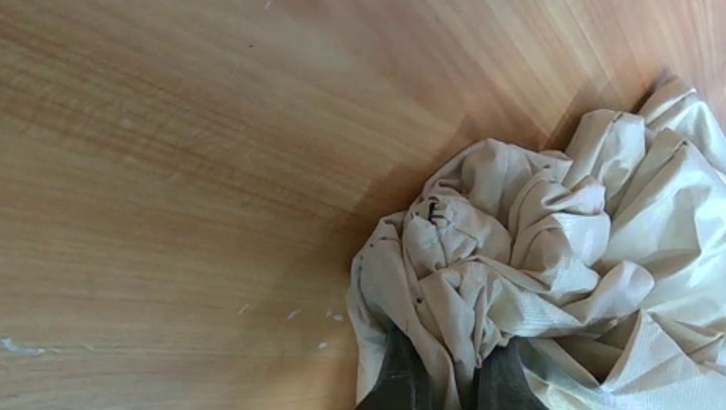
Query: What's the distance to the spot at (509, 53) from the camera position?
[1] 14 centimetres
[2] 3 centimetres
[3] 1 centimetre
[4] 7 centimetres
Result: [1] 14 centimetres
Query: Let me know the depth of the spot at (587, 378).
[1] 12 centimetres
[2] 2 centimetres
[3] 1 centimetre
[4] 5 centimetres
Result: [1] 12 centimetres
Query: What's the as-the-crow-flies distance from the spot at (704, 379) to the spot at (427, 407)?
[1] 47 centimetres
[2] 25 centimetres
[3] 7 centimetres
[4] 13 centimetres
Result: [3] 7 centimetres
